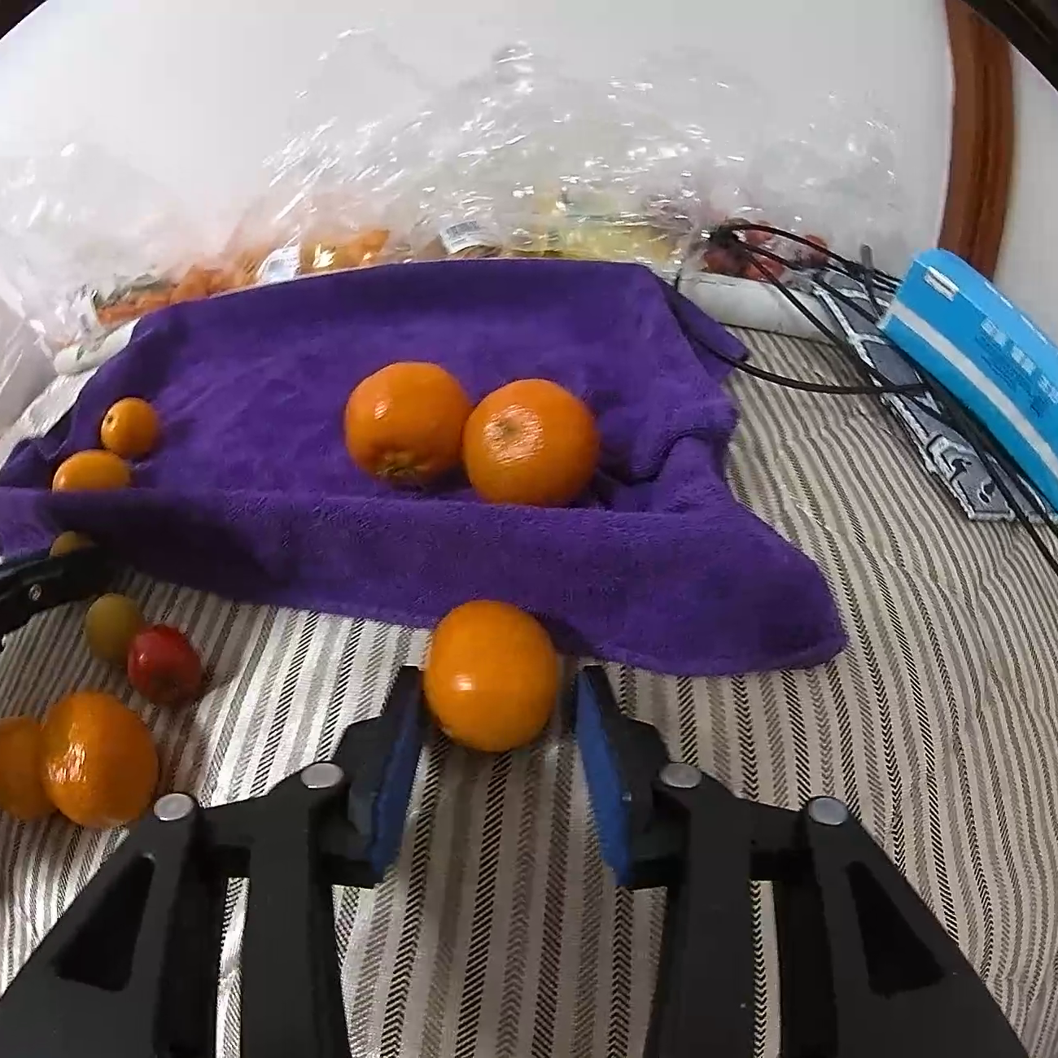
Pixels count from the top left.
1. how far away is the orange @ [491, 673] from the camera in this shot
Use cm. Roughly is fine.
11 cm.
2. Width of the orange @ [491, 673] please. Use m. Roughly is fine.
0.03 m.
